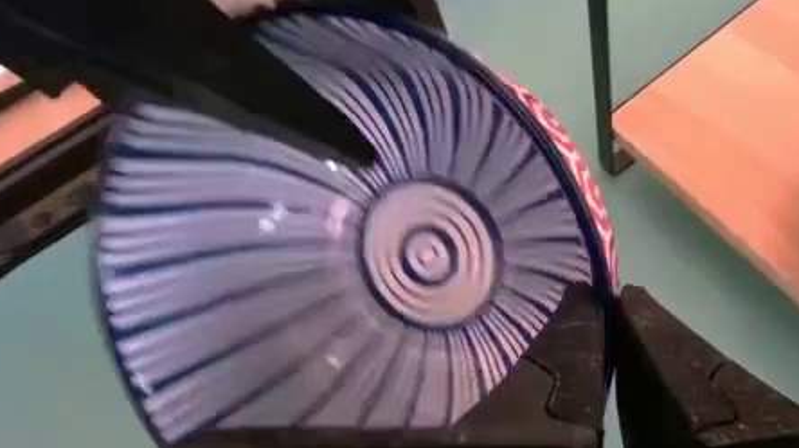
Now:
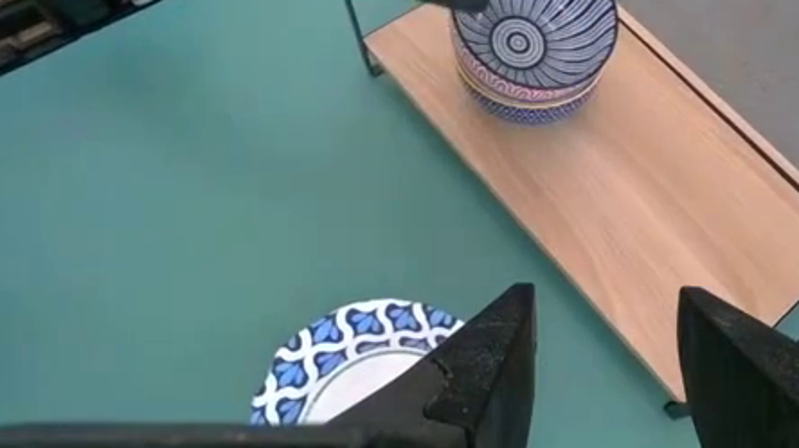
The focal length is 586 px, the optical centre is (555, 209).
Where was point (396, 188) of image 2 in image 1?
hidden
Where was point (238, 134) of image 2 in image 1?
hidden
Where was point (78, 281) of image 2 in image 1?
out of view
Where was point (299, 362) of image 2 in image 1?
out of view
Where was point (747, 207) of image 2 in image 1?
out of view
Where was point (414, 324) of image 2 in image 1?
out of view
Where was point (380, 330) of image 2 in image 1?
out of view
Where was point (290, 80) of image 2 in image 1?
hidden
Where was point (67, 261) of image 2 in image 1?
out of view
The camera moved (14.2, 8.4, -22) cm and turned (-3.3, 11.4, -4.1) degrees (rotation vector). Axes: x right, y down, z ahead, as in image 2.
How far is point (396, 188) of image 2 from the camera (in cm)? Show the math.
In image 1: hidden, so can't triangulate
Depth by eye ≈ 50.2 cm
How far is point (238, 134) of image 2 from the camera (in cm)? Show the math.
In image 1: hidden, so can't triangulate
Depth by eye ≈ 50.2 cm
